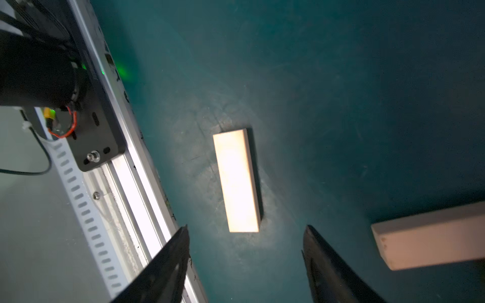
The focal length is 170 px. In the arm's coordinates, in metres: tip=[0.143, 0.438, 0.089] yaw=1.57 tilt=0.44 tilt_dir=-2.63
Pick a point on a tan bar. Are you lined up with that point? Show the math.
Tan bar: at (231, 143)
Where the gripper would land: (259, 195)
Gap right in the image ~ -0.025 m
Gap up in the image ~ 0.047 m
Image right, in the arm's axes = (cos(yaw), sin(yaw)) = (cos(1.57), sin(1.57)) = (0.001, 1.000)
Image up, in the arm's axes = (-sin(yaw), cos(yaw)) = (-1.000, 0.001)
Move = gap right * image right + gap up * image up = -0.025 * (0.001, 1.000) + 0.047 * (-1.000, 0.001) = (-0.047, -0.025) m
New position = tip + move = (0.143, 0.438) + (-0.047, -0.025) = (0.096, 0.413) m
Length of the move = sqrt((-0.047)**2 + (-0.025)**2) = 0.053 m
Lined up (within 0.02 m)? 0.053 >= 0.02, so no
